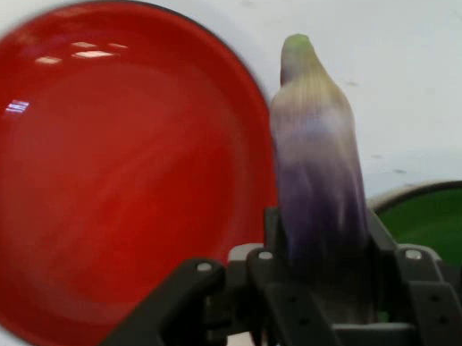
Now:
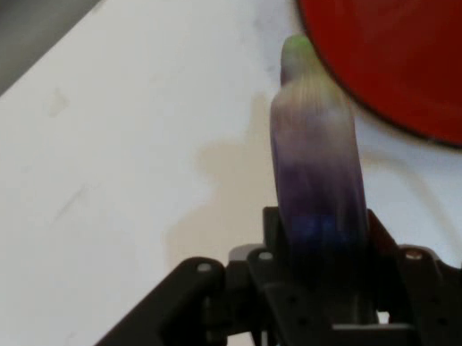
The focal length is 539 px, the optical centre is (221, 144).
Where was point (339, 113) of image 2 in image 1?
moved
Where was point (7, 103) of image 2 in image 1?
out of view
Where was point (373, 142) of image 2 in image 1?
out of view
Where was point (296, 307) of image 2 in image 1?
on the gripper
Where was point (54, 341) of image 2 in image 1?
out of view
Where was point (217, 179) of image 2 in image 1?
out of view
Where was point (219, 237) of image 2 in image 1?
out of view
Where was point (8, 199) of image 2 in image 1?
out of view
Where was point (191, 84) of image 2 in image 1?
out of view
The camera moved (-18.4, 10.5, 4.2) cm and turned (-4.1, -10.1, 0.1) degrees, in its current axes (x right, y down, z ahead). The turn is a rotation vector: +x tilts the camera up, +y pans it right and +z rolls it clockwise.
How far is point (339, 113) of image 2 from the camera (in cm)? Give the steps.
Same point in image 1: it moved, so can't triangulate
Estimated depth ≈ 15.4 cm
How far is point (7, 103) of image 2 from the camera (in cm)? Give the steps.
Same point in image 1: out of view, so can't triangulate
Estimated depth ≈ 42.7 cm
